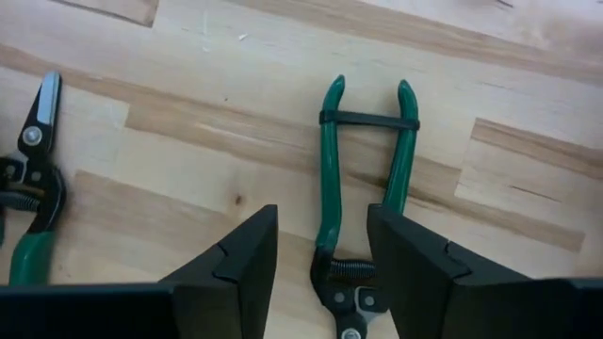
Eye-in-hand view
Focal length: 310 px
how much left or right till im lined up with the green handle at pixel <30, 262>
Measure in metres. Reply in plain English.
0.153 m to the left.

Looking at this photo, what's the depth of the pruner at pixel <32, 183> in metres? Reply in plain English.
It's roughly 0.165 m from the lens.

Depth of the green handle at pixel <30, 262> from the viewer in metres? Reply in plain English.
I'd estimate 0.161 m.

